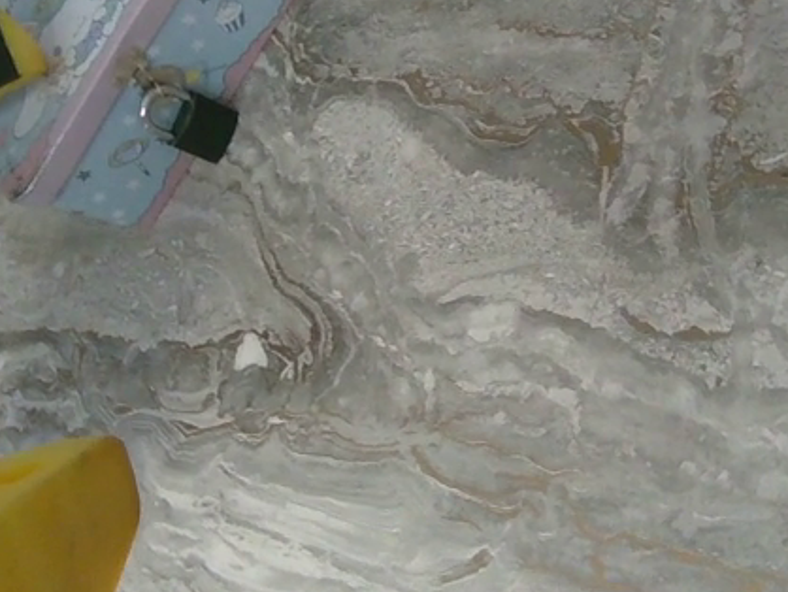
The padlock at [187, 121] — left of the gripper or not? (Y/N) Y
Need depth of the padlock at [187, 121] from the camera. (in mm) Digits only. 385
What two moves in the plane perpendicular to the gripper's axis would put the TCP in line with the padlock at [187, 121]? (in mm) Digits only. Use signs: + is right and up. [-158, -59]
